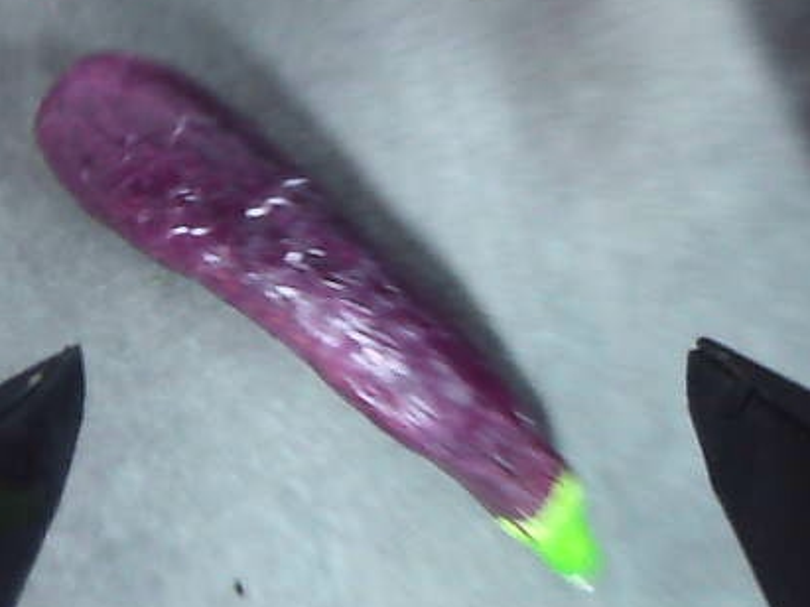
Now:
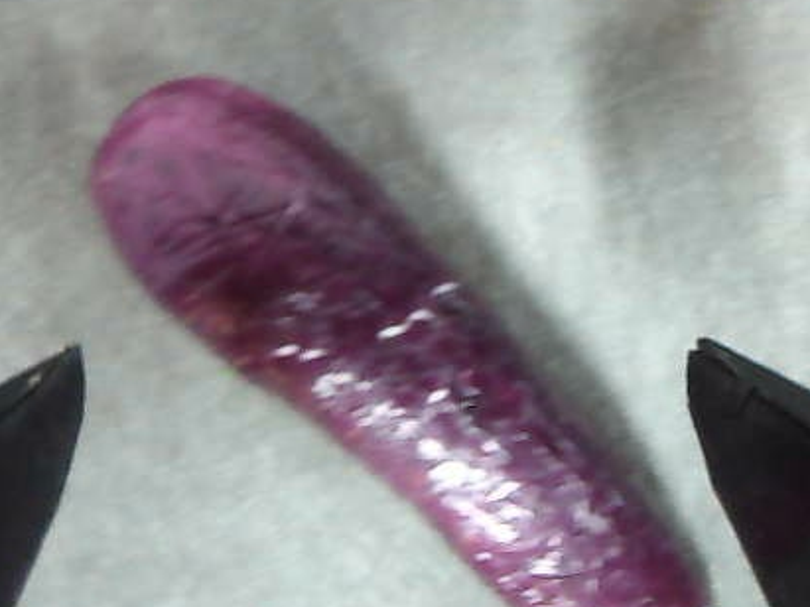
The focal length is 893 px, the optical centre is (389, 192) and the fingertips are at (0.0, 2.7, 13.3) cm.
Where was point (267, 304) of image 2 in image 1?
[163, 197]
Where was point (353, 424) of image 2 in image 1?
[234, 282]
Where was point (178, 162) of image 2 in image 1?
[95, 105]
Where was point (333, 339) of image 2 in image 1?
[213, 219]
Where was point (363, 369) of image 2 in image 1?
[237, 240]
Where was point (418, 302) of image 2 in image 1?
[275, 191]
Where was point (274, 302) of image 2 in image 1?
[169, 195]
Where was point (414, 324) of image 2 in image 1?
[273, 207]
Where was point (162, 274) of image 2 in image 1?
[87, 185]
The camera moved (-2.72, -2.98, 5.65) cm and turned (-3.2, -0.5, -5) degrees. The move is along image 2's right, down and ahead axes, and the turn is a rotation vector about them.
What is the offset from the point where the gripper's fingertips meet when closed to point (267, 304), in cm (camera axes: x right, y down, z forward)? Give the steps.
Same point in image 1: (163, 197)
Lens distortion: small
Corrected for the turn = (163, 197) rotated by (3.2, 0.5, 5) degrees = (173, 128)
Parallax in y = 128 − 304 = -176 px
Pixels from centre = 128 − 192 = -64 px
Depth = (focal length × move down − pixels from centre × move ahead) / parallax = (893 × (-2.98) − (-64) × 5.65) / (-176) = (-2661.14 − (-361.6)) / (-176) = -2299.54 / (-176) = 13.1 cm
Right of the camera = (x − centre x) × depth / focal length = (267 − 389) × 13.1 / 893 = -1.8 cm
Down from the camera = (y − centre y) × depth / focal length = (304 − 192) × 13.1 / 893 = 1.6 cm
From the fingertips = (right, down, depth) − fingertips = (-1.8, 1.6, 13.1) − (0.0, 2.7, 13.3) = (-1.8, -1.1, -0.2) cm
Between the fingers? maybe
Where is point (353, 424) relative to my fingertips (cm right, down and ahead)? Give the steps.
Same point in image 1: (234, 282)
Lens distortion: small
Corrected for the turn = (234, 282) rotated by (3.2, 0.5, 5) degrees = (238, 218)
Parallax in y = 218 − 424 = -206 px
Pixels from centre = 218 − 192 = 26 px
Depth = (focal length × move down − pixels from centre × move ahead) / parallax = (893 × (-2.98) − 26 × 5.65) / (-206) = (-2661.14 − 146.9) / (-206) = -2808.04 / (-206) = 13.6 cm
Right of the camera = (x − centre x) × depth / focal length = (353 − 389) × 13.6 / 893 = -0.5 cm
Down from the camera = (y − centre y) × depth / focal length = (424 − 192) × 13.6 / 893 = 3.5 cm
From the fingertips = (right, down, depth) − fingertips = (-0.5, 3.5, 13.6) − (0.0, 2.7, 13.3) = (-0.5, 0.8, 0.3) cm
Between the fingers? yes
